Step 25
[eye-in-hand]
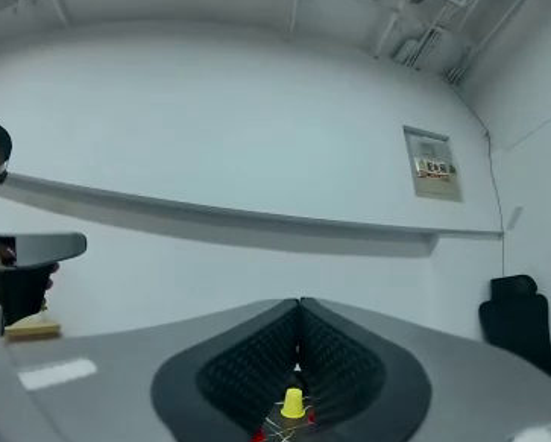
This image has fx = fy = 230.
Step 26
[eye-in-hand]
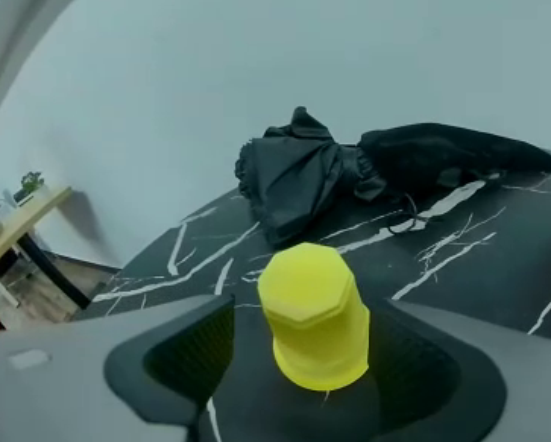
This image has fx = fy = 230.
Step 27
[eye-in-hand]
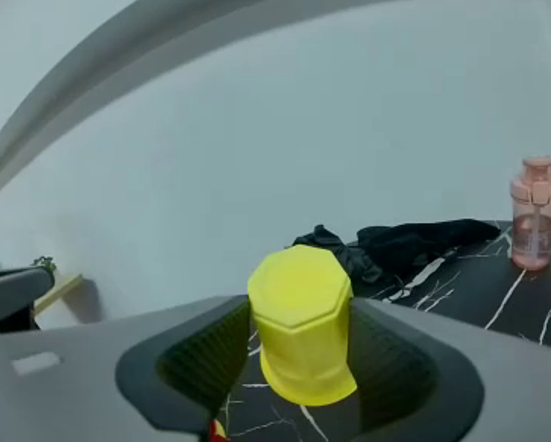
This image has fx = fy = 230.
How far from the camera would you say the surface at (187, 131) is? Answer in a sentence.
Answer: Measured from the camera, the surface at (187, 131) is 65 cm away.
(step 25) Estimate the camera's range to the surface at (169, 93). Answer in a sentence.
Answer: From the lens, the surface at (169, 93) is about 124 cm away.
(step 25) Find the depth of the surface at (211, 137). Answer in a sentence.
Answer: Measured from the camera, the surface at (211, 137) is 119 cm away.
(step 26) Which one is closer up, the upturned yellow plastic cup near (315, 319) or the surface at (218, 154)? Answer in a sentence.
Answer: Out of the upturned yellow plastic cup near (315, 319) and the surface at (218, 154), closest to the camera is the upturned yellow plastic cup near (315, 319).
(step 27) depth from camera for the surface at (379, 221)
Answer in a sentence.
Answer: The distance between the camera and the surface at (379, 221) comes out to 64 cm.
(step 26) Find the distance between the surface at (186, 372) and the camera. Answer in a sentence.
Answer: The image puts the surface at (186, 372) at a depth of 7 cm.
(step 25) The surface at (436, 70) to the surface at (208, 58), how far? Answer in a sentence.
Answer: The distance of the surface at (436, 70) from the surface at (208, 58) is about 207 cm.
